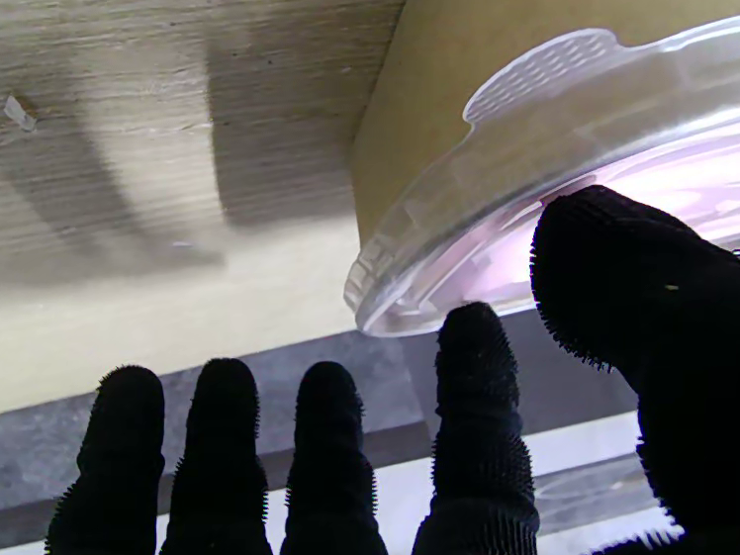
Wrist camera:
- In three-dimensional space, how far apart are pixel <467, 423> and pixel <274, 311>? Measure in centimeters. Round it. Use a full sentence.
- Measured point to point, pixel <467, 423> and pixel <274, 311> are 18 centimeters apart.
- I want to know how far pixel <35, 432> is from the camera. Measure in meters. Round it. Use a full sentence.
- The depth of pixel <35, 432> is 0.35 meters.
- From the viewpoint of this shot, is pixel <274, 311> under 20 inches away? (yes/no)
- yes
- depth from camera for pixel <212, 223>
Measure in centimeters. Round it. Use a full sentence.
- The estimated depth of pixel <212, 223> from the camera is 16 centimeters.
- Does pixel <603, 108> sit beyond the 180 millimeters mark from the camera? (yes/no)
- no
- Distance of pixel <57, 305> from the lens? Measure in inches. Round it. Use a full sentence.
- Pixel <57, 305> is at a depth of 7 inches.
